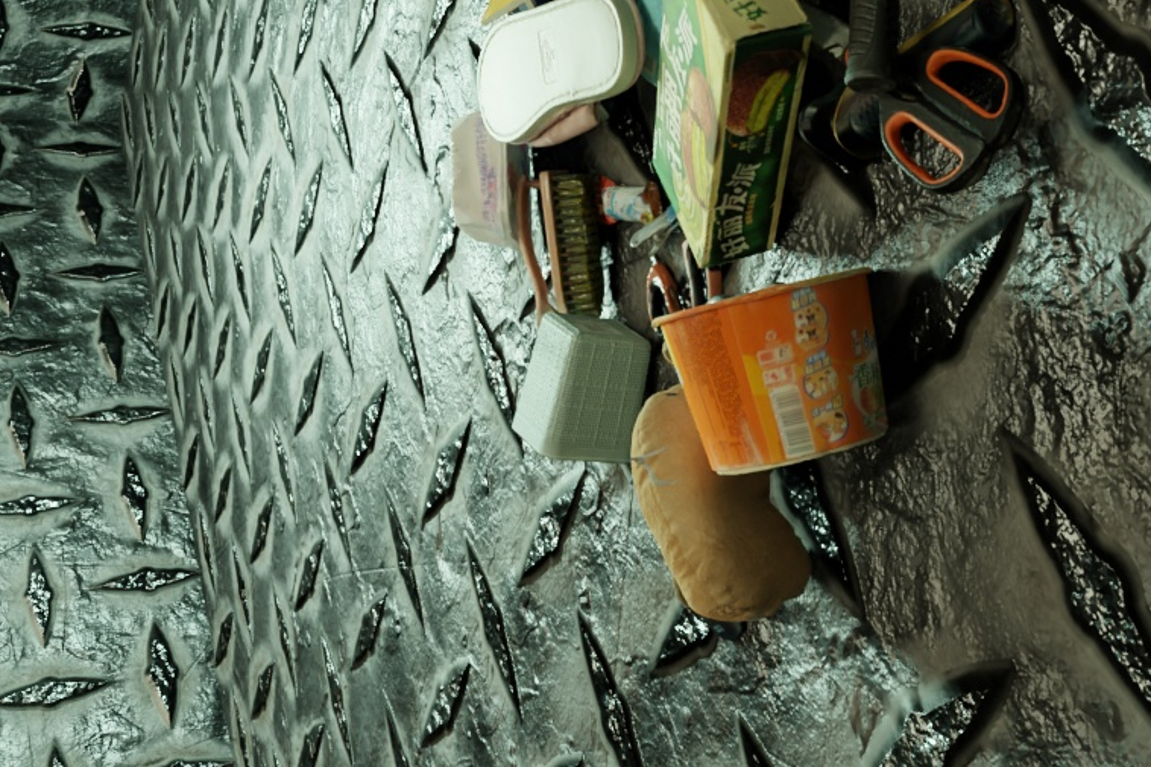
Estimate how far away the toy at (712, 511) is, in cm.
100.8
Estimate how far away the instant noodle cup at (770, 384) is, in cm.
93.2
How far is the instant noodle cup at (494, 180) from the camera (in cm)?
133.4
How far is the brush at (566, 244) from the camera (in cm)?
127.3
